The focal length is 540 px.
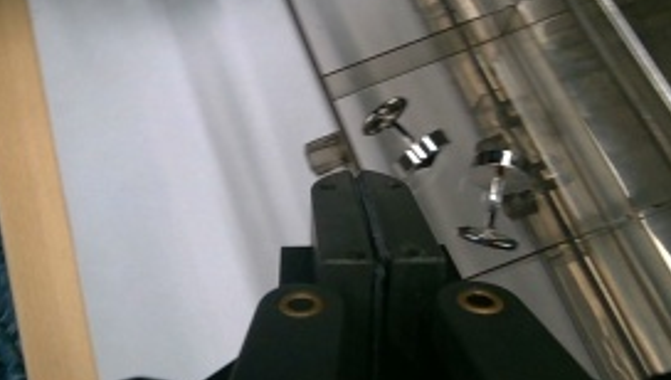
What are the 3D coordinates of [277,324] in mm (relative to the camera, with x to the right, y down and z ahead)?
(-7, 17, 68)

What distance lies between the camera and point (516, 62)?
7.20 inches

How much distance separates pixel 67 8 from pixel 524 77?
235 mm

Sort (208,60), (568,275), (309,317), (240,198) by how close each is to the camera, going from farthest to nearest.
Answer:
1. (208,60)
2. (240,198)
3. (568,275)
4. (309,317)

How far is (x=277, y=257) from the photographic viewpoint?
239mm

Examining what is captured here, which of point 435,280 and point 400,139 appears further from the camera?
point 400,139

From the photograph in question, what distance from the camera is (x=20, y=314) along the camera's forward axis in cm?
25.2

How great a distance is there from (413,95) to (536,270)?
95 millimetres

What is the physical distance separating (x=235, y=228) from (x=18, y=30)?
0.186 m

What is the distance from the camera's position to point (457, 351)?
6.7cm

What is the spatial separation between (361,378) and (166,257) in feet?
0.573

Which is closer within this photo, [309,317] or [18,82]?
[309,317]

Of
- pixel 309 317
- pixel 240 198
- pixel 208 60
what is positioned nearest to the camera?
pixel 309 317

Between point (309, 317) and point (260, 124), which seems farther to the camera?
point (260, 124)

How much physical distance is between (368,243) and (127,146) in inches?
7.85

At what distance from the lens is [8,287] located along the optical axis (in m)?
0.300

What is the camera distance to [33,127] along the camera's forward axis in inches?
11.05

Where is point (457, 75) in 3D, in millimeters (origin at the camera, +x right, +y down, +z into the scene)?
(56, -53, 250)

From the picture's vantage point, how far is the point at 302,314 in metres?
0.070

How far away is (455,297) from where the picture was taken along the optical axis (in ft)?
0.244

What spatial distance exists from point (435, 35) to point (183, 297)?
0.547ft

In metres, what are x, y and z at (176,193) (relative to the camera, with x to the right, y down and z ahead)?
(-0.074, 0.002, 0.246)

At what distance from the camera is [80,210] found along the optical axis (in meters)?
0.245
